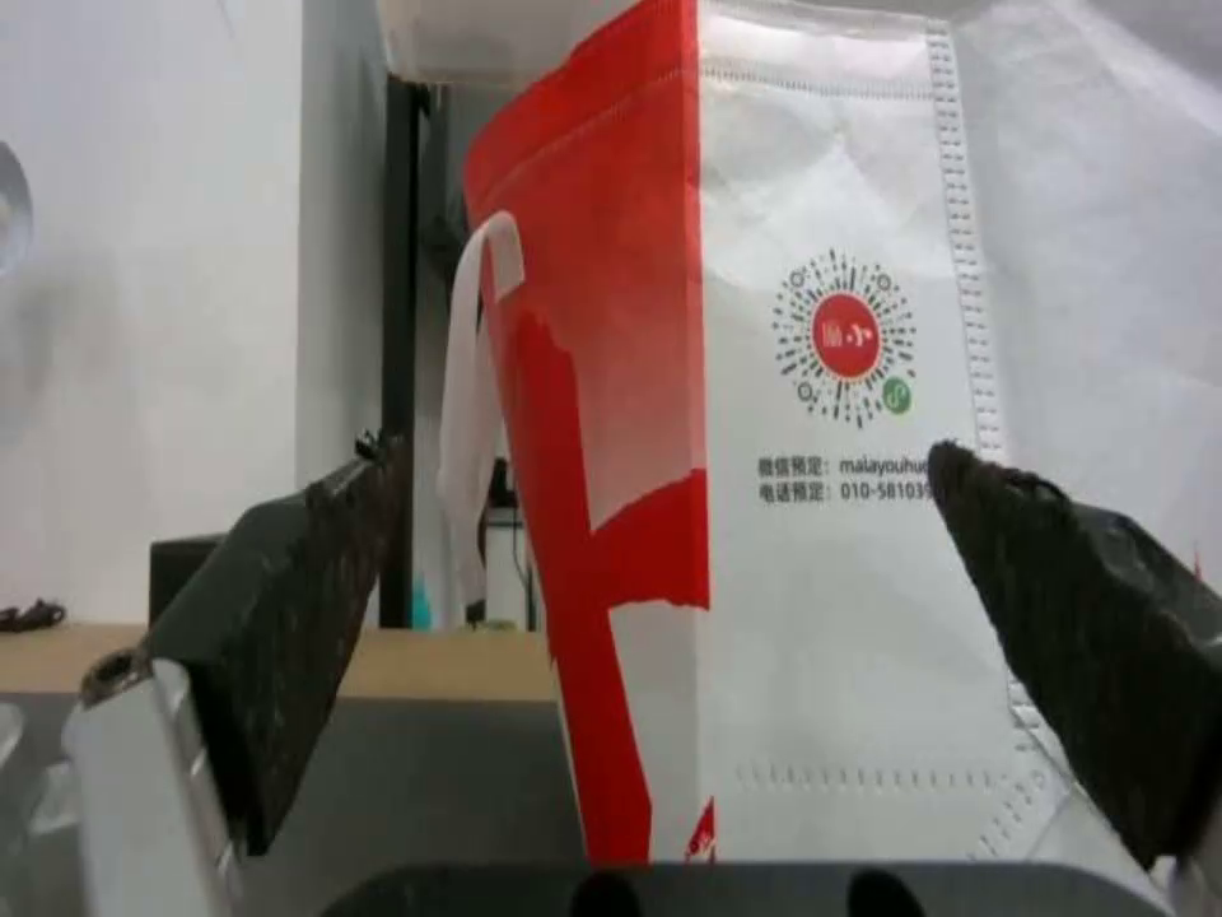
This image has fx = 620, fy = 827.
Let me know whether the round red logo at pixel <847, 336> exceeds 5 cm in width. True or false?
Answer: False
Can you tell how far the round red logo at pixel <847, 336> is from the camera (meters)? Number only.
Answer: 0.204
